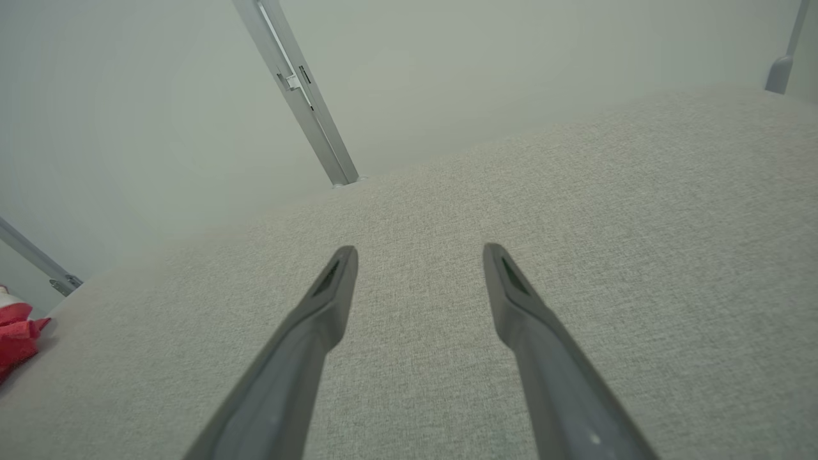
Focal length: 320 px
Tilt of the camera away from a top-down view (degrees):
53
